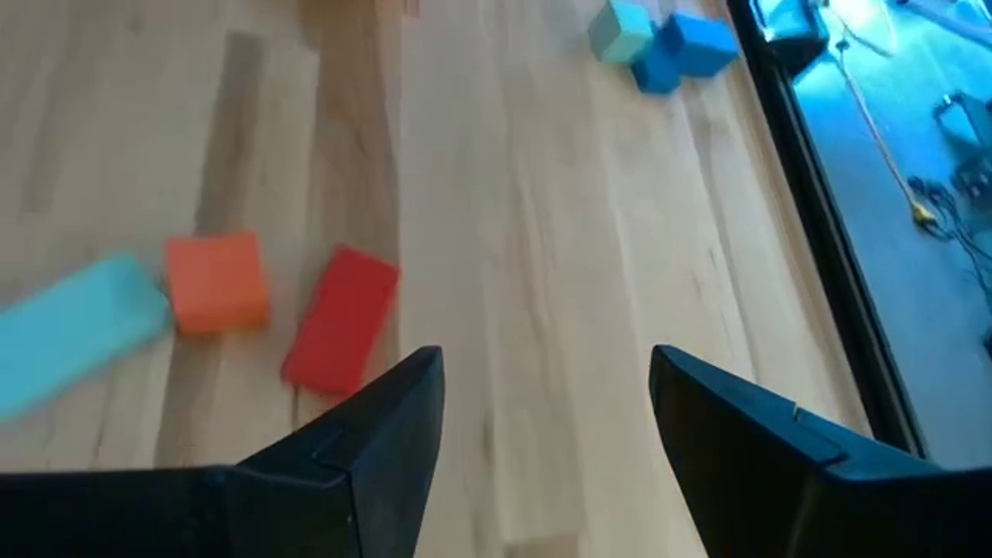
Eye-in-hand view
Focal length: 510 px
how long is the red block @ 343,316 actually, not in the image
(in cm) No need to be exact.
6 centimetres
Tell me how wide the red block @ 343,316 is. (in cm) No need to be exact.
3 centimetres
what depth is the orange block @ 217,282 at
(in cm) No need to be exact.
18 centimetres
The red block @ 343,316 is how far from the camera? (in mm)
208 millimetres
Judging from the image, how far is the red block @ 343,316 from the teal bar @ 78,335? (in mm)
88 millimetres
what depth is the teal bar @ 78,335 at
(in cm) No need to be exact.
17 centimetres
